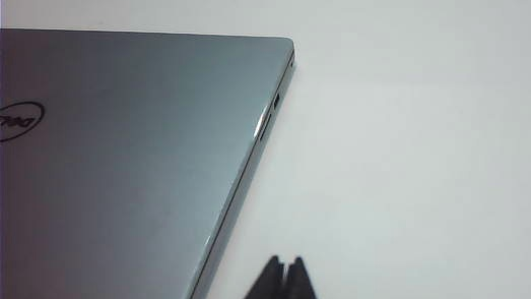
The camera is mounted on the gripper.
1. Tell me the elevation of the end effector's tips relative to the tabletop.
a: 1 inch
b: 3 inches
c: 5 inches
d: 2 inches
c
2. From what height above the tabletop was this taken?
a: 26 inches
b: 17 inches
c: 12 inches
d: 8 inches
d
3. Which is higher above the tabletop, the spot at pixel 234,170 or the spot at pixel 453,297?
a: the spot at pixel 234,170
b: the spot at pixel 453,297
a
